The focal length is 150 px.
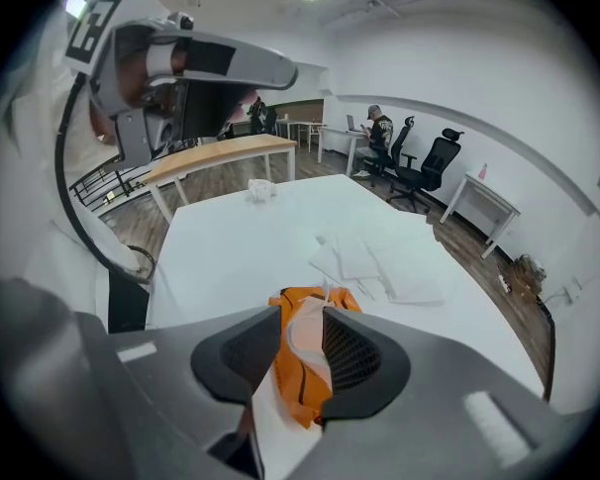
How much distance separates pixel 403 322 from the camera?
170 millimetres

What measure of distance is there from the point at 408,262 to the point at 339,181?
35.7 cm

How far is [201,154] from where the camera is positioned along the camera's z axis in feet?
2.946

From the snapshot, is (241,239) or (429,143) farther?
(429,143)

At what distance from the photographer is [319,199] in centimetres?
39.5

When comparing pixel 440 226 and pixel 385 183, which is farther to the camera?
pixel 385 183

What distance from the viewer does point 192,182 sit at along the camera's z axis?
225.2 cm

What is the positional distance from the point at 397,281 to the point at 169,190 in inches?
135.70

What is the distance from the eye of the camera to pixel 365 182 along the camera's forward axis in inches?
78.86

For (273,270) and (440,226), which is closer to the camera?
(273,270)

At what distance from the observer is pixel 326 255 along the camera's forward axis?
25.3 cm

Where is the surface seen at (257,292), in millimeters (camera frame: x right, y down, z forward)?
(-64, 80, 216)

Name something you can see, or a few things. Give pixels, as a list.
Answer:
- pack (297, 370)

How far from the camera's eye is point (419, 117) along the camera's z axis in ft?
4.297

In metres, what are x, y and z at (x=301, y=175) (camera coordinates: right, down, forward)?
(0.019, -0.993, 2.170)

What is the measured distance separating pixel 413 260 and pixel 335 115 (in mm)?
3603

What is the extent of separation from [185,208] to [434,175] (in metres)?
1.995

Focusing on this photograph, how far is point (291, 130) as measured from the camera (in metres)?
3.734
